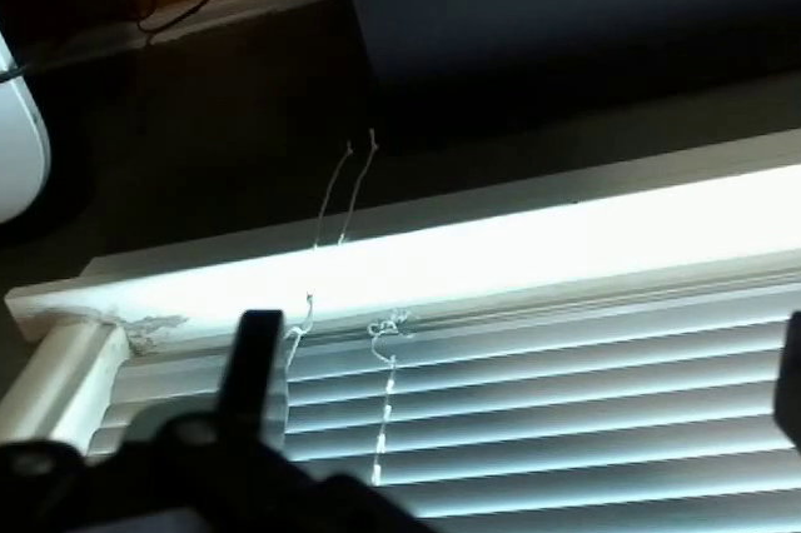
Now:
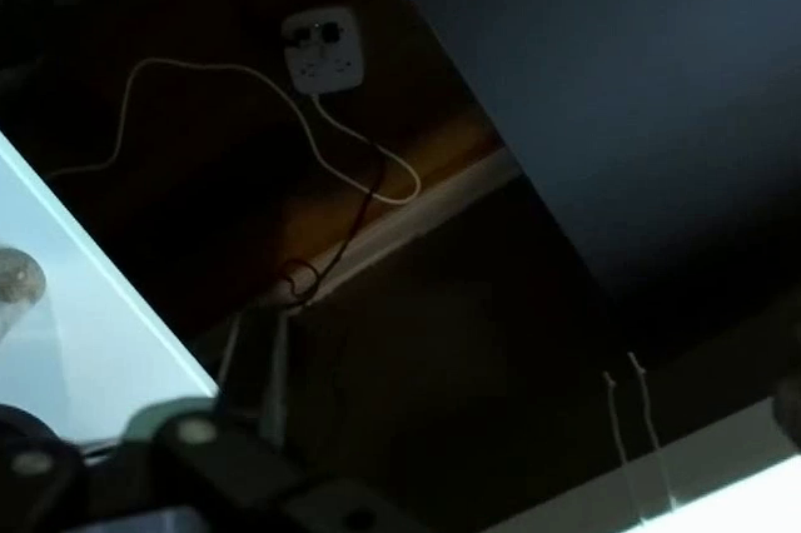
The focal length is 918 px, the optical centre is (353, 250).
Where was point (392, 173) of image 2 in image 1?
out of view
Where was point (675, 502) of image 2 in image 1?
[342, 238]
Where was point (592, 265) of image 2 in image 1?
[370, 51]
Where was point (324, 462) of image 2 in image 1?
[105, 168]
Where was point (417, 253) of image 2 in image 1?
[264, 25]
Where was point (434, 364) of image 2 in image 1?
[231, 115]
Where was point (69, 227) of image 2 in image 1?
out of view
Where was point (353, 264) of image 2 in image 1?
[206, 19]
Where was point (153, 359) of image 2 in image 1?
out of view
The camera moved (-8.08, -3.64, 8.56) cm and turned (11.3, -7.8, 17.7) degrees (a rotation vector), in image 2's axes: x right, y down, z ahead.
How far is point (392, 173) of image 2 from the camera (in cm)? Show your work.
In image 1: out of view, so can't triangulate
Depth by eye ≈ 131.6 cm
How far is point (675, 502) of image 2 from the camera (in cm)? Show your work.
In image 1: (342, 238)
Lens distortion: small
With the camera's turn undone = (342, 238) rotated by (-11.3, 7.8, -17.7) degrees = (492, 403)
Disparity in x = 492 - 675 = -183 px
Pixels from centre = 492 - 353 = 139 px
Depth = (focal length × move right - pixels from centre × move ahead) / disparity = (918 × (-8.08) - 139 × 8.56) / (-183) = (-7417.44 - 1189.84) / (-183) = -8607.28 / (-183) = 47.0 cm
